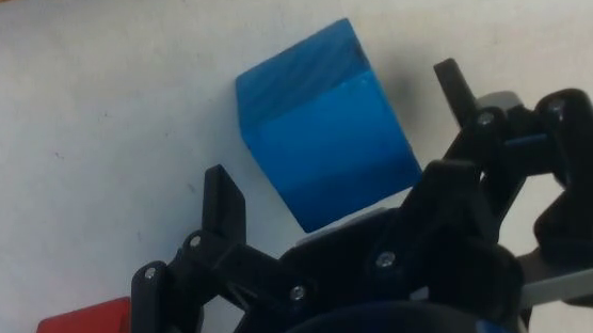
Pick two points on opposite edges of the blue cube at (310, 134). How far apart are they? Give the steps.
Actual size ≈ 4.6 cm
Edge pixels: (257, 160), (385, 98)
Size in the image = √((385 - 257)² + (160 - 98)²) = 142 px
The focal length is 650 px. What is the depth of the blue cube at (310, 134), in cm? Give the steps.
Depth = focal length · actual size / size in the image = 650 · 4.6 / 142 = 21.1 cm
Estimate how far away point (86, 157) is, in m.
0.275
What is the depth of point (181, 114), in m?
0.265
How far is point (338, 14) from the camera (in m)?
0.243
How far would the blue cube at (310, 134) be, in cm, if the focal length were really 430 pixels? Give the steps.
Depth = focal length · actual size / size in the image = 430 · 4.6 / 142 = 13.9 cm
